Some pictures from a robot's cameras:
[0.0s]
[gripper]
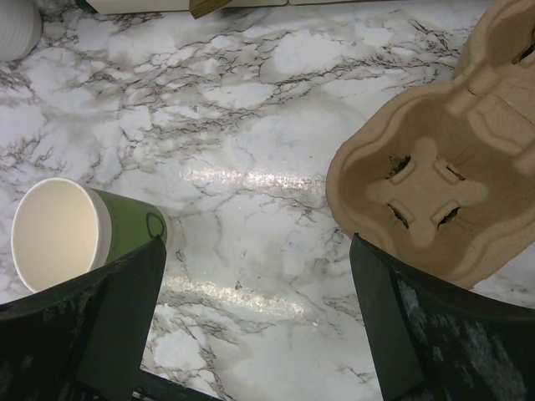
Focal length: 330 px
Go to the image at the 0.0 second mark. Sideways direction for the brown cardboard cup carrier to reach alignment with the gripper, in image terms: left.
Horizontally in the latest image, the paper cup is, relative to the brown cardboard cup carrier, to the left.
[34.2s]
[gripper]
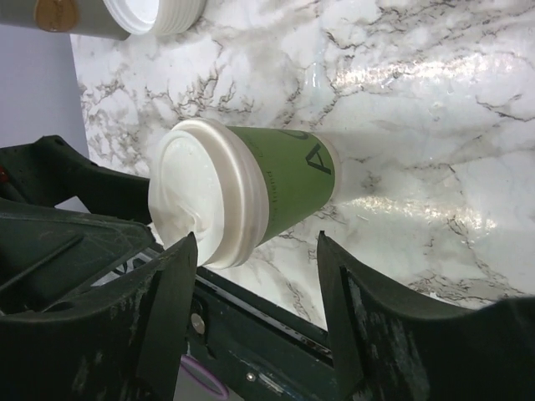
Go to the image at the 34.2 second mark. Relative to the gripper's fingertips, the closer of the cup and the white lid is the cup.
